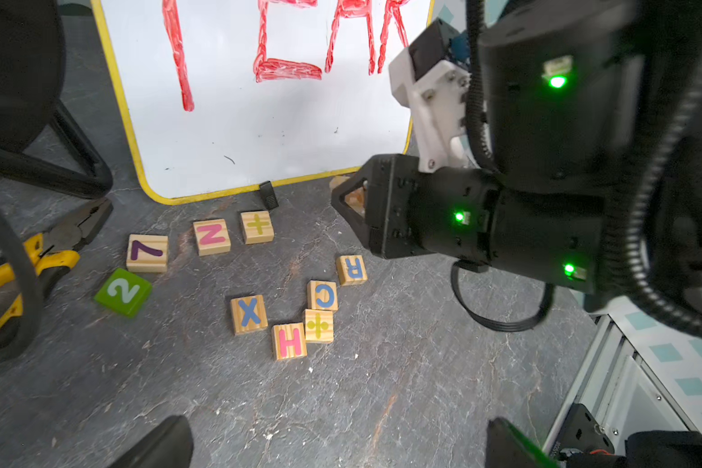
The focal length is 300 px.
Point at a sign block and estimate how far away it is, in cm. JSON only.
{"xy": [248, 308], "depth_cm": 28.3}
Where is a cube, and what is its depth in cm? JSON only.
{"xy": [146, 247], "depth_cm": 26.8}
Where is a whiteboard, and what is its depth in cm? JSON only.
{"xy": [239, 132], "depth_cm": 29.2}
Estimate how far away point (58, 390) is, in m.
0.219
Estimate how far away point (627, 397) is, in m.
0.467
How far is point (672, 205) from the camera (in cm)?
11.0
